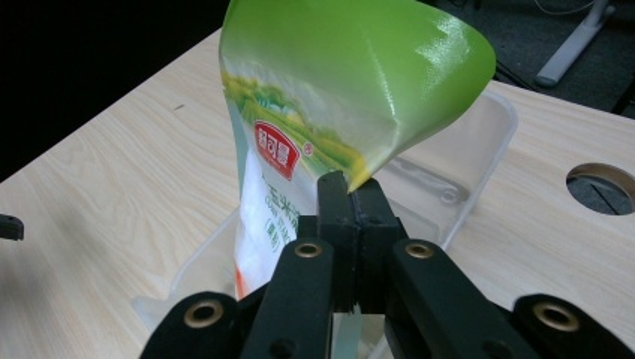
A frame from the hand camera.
What depth does the camera see the surface at (580, 68) at? No need to be exact. Write numbers in words. one hundred fifteen centimetres
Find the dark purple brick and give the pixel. not in the image
Locate the bin with one point. (491, 135)
